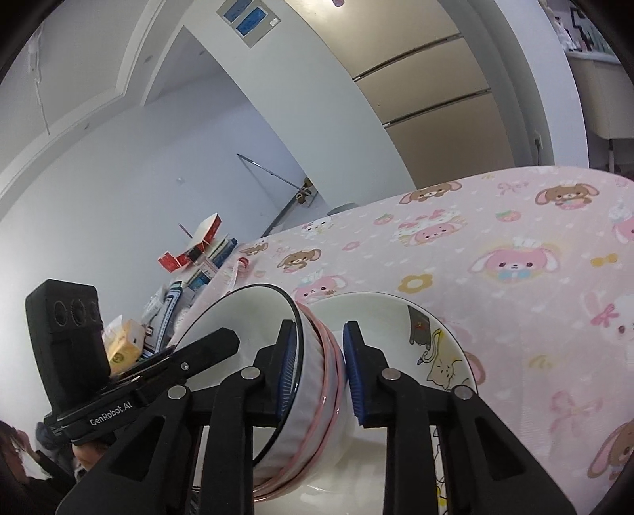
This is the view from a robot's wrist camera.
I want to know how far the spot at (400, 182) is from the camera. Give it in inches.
64.8 inches.
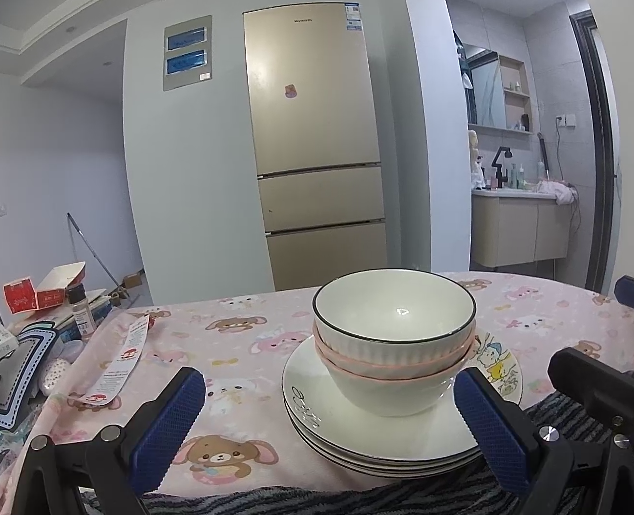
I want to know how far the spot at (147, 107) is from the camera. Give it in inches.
59.9 inches.
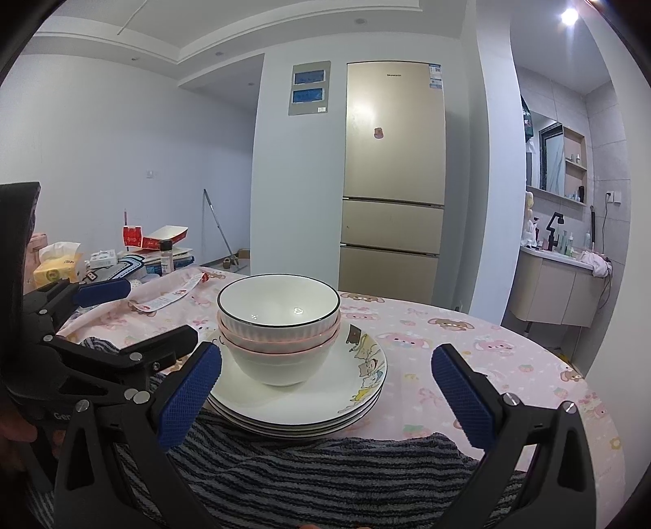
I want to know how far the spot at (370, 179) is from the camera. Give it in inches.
47.0 inches.
